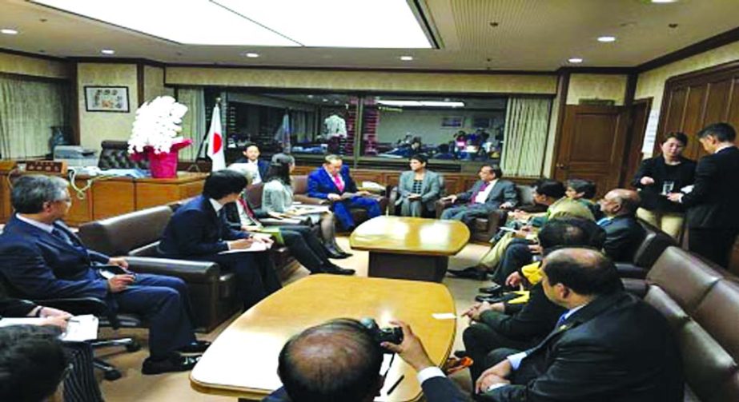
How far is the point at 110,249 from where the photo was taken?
107 inches

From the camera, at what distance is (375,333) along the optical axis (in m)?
1.12

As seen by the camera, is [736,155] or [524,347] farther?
[736,155]

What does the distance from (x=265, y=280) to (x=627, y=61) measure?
513cm

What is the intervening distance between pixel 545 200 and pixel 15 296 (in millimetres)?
3753

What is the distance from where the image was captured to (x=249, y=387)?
54.2 inches

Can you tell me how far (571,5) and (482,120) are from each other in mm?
4294

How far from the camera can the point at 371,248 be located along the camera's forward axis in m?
3.36

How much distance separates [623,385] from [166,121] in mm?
4385

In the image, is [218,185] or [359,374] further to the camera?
[218,185]

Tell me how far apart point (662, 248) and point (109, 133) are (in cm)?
779

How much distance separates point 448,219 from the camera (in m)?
5.41

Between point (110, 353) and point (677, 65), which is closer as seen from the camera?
point (110, 353)

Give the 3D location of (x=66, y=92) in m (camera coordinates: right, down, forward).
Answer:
(-5.08, -1.82, 7.71)

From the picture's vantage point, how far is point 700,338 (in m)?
1.66

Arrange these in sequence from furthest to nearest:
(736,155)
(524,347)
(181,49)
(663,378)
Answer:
(181,49), (736,155), (524,347), (663,378)

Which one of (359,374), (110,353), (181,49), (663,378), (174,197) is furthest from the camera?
(181,49)

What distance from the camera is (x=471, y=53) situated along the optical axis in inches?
219

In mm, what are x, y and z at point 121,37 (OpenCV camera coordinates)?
(-2889, -1911, 5359)

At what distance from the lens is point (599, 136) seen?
6.45m

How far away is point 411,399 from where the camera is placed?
4.47 feet

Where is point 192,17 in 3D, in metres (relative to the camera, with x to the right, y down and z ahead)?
(-1.71, -1.77, 4.45)

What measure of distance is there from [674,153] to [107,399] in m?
4.18
